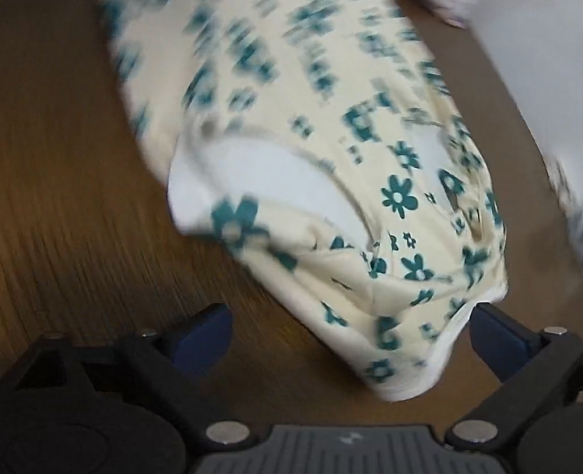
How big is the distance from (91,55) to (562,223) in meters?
0.711

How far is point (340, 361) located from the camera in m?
0.195

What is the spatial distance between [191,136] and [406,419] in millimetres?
179

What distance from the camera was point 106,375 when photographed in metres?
0.085

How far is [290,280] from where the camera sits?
18.1 centimetres

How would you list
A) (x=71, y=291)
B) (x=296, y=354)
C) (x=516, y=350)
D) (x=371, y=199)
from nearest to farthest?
(x=516, y=350) < (x=71, y=291) < (x=296, y=354) < (x=371, y=199)

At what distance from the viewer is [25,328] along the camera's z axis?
0.117 m

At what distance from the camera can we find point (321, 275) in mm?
185

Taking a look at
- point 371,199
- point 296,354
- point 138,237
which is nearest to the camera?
point 138,237

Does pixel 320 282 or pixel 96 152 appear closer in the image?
pixel 96 152

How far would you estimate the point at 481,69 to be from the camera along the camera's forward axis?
0.662m

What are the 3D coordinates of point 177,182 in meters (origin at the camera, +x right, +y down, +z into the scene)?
(-0.049, -0.022, 0.174)

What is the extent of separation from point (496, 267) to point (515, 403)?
0.253 meters

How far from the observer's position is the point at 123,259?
151mm

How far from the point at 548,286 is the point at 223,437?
490 mm

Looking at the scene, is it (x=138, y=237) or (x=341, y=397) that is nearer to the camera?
(x=138, y=237)

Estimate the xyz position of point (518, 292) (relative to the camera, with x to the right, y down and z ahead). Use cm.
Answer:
(21.6, 5.8, 36.4)

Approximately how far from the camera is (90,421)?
0.058 metres

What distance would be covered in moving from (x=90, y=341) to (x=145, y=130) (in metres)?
0.093

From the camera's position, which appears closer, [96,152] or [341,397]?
[96,152]

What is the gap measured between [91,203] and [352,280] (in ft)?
0.374

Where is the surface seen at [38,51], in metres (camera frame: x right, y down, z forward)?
(-0.119, -0.079, 0.154)

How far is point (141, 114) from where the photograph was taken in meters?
0.176
